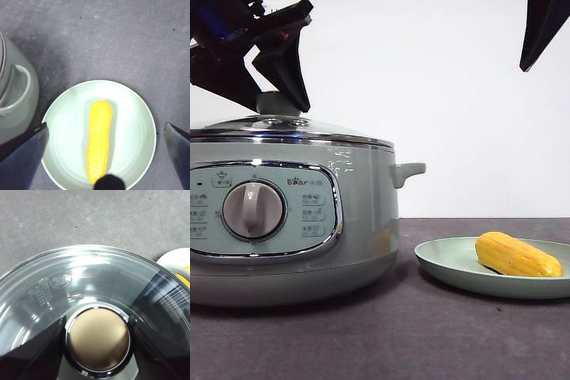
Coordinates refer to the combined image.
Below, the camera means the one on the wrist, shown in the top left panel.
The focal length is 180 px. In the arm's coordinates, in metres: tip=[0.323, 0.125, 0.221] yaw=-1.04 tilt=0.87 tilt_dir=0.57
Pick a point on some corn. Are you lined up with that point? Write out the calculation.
Corn: at (99, 137)
Spot straight below the gripper: (110, 164)
Offset right in the picture ≈ -0.017 m
Offset up in the picture ≈ 0.037 m
Picture right, in the arm's axes = (cos(yaw), sin(yaw)) = (cos(-1.04), sin(-1.04)) = (0.506, -0.862)
Picture up, in the arm's axes = (-sin(yaw), cos(yaw)) = (0.862, 0.506)
Move = offset right × picture right + offset up × picture up = -0.017 × (0.506, -0.862) + 0.037 × (0.862, 0.506) = (0.023, 0.033) m
Target = tip + move = (0.323, 0.125) + (0.023, 0.033) = (0.346, 0.158) m
Length of the move = √(0.023² + 0.033²) = 0.040 m
Lined up (within 0.02 m)? 0.040 ≥ 0.02, so no
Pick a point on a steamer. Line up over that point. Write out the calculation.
Steamer: at (13, 108)
Spot straight below the gripper: (110, 164)
Offset right in the picture ≈ -0.125 m
Offset up in the picture ≈ 0.054 m
Picture right, in the arm's axes = (cos(yaw), sin(yaw)) = (cos(-1.04), sin(-1.04)) = (0.506, -0.862)
Picture up, in the arm's axes = (-sin(yaw), cos(yaw)) = (0.862, 0.506)
Move = offset right × picture right + offset up × picture up = -0.125 × (0.506, -0.862) + 0.054 × (0.862, 0.506) = (-0.017, 0.135) m
Target = tip + move = (0.323, 0.125) + (-0.017, 0.135) = (0.306, 0.260) m
Length of the move = √((-0.017)² + 0.135²) = 0.136 m
Lined up already (within 0.02 m)? 0.136 ≥ 0.02, so no
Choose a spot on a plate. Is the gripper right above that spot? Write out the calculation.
Plate: at (136, 117)
Spot straight below the gripper: (110, 164)
Offset right in the picture ≈ 0.047 m
Offset up in the picture ≈ 0.080 m
Picture right, in the arm's axes = (cos(yaw), sin(yaw)) = (cos(-1.04), sin(-1.04)) = (0.506, -0.862)
Picture up, in the arm's axes = (-sin(yaw), cos(yaw)) = (0.862, 0.506)
Move = offset right × picture right + offset up × picture up = 0.047 × (0.506, -0.862) + 0.080 × (0.862, 0.506) = (0.093, 0.000) m
Target = tip + move = (0.323, 0.125) + (0.093, 0.000) = (0.416, 0.125) m
Length of the move = √(0.093² + 0.000²) = 0.093 m
Lined up (within 0.02 m)? 0.093 ≥ 0.02, so no
